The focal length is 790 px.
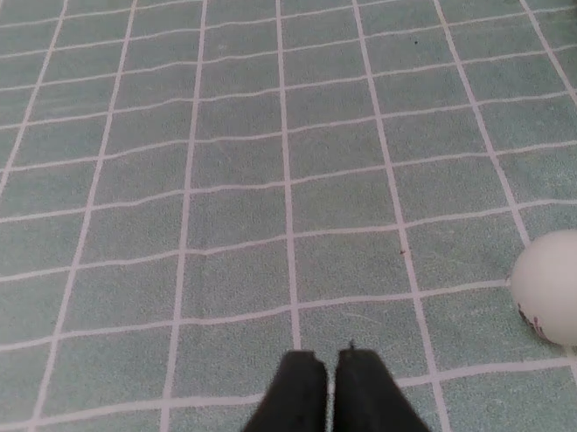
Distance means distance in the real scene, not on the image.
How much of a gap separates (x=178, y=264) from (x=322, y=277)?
0.06m

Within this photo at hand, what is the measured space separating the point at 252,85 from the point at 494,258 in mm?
179

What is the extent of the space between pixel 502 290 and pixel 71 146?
0.23 m

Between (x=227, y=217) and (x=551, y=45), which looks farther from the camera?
(x=551, y=45)

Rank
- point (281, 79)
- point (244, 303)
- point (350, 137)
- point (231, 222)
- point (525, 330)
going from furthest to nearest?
point (281, 79), point (350, 137), point (231, 222), point (244, 303), point (525, 330)

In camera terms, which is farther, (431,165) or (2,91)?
(2,91)

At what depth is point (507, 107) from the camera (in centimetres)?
38.2

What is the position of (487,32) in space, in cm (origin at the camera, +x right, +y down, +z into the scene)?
(11.0, -10.2, 43.4)

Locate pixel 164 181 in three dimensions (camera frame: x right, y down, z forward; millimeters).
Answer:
(-59, -17, 376)

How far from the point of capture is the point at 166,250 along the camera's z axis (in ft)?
1.12

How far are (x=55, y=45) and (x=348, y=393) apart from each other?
1.435 feet

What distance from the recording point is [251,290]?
31.7cm

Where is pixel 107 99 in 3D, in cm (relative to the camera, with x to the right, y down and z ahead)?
(-9.9, -6.4, 43.7)

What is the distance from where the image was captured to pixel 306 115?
1.315 feet

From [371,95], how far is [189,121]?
9.5 cm

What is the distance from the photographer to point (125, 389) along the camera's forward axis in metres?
0.29

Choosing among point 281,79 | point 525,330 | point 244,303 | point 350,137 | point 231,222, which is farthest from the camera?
point 281,79

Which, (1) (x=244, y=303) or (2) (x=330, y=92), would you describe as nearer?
(1) (x=244, y=303)

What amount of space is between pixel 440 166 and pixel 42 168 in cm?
19.5

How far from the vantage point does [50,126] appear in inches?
16.72

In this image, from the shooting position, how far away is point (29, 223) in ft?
1.20

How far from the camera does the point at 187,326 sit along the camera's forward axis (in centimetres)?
30.6

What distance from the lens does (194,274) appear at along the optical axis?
1.072 ft
